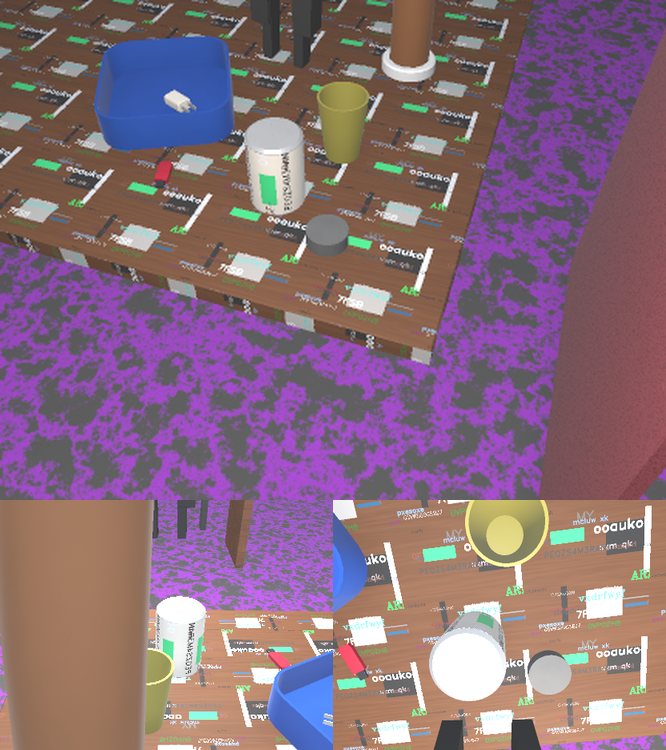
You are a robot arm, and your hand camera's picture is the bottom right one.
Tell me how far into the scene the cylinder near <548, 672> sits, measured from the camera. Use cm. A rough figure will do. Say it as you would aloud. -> Thirty-five centimetres.
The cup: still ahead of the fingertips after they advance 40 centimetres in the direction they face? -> No.
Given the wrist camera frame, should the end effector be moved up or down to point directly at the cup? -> Up.
